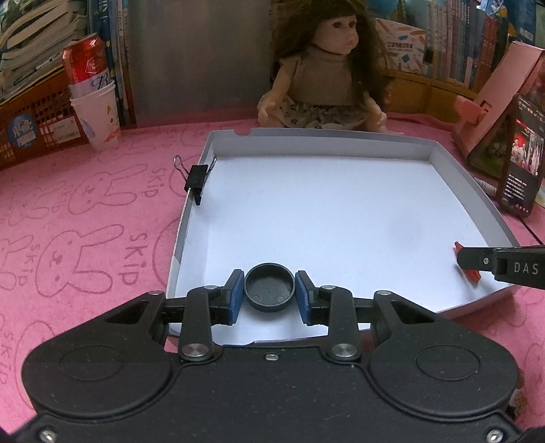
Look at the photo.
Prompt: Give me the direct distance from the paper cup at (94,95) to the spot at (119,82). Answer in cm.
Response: 7.6

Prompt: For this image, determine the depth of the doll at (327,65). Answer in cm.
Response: 29.8

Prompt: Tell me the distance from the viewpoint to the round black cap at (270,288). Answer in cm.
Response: 16.1

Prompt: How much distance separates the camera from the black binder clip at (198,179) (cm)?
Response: 20.7

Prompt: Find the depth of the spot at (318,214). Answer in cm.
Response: 22.8

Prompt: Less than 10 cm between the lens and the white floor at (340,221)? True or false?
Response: False.

